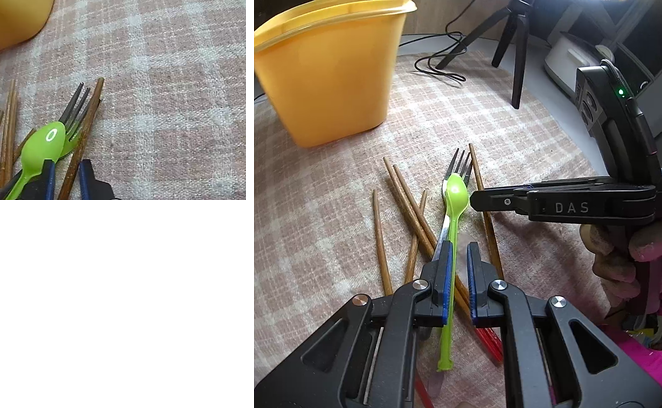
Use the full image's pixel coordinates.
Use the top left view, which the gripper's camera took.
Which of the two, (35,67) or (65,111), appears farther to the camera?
(35,67)

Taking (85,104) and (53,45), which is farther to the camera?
(53,45)

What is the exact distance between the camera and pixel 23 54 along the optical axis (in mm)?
180

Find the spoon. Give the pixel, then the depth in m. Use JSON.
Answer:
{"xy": [43, 145], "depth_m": 0.121}

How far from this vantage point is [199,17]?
132mm

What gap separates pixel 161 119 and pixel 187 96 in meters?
0.02

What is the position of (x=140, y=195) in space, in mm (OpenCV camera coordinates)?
(13, 54, 109)

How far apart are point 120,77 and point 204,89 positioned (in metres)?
0.06

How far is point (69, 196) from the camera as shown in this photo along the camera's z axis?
0.399 ft

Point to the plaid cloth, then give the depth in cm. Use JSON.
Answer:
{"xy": [187, 91], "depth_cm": 12.1}

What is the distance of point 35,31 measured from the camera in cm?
17.7

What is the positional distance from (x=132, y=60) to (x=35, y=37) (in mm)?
107

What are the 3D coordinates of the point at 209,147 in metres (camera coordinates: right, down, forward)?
(0.051, 0.025, 0.107)

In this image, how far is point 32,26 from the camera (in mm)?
171

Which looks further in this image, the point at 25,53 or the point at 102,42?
the point at 25,53

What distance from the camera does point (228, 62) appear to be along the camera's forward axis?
11.7 cm

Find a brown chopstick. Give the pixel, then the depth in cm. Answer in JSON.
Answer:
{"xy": [71, 174], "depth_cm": 12.1}

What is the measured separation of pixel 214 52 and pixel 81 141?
4.12 inches

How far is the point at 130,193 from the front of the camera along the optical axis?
111 mm

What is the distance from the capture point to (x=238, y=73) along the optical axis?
0.11 metres
